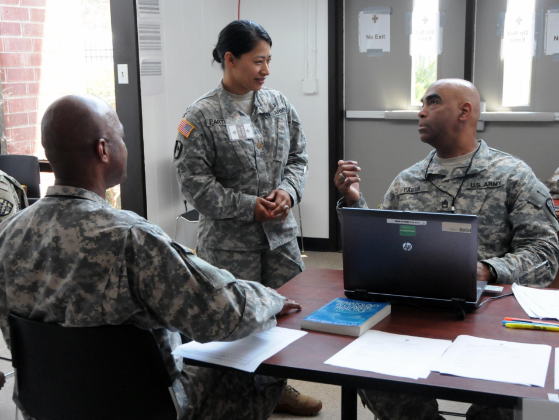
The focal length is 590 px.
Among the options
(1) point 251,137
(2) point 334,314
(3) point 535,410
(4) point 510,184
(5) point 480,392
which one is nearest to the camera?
(3) point 535,410

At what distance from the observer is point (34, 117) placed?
4558mm

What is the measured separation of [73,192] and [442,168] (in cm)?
137

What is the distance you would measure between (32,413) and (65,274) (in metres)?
0.37

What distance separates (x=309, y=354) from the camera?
139 cm

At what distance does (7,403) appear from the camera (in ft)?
8.64

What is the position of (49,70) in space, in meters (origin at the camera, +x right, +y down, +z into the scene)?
(-1.80, -1.10, 4.62)

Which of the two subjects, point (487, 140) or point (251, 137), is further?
point (487, 140)

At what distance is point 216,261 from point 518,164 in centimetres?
126

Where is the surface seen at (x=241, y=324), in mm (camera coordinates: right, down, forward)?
(-88, 265, 1361)

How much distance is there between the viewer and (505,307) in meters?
1.66

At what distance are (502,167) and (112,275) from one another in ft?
4.80

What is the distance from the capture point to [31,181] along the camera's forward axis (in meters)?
3.53

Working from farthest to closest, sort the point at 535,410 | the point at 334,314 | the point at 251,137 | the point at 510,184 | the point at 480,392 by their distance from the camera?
the point at 251,137 > the point at 510,184 > the point at 334,314 > the point at 480,392 > the point at 535,410

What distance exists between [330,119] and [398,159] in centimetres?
63

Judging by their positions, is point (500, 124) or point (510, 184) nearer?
point (510, 184)

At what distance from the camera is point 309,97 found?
4.76 metres

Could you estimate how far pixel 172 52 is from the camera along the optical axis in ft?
13.2

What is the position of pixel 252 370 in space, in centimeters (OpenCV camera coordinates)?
(-6, 36, 132)

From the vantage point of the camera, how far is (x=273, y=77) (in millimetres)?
4856

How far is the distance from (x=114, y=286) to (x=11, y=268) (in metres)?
0.27

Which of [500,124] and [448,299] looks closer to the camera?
[448,299]

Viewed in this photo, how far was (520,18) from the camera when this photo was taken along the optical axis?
162 inches
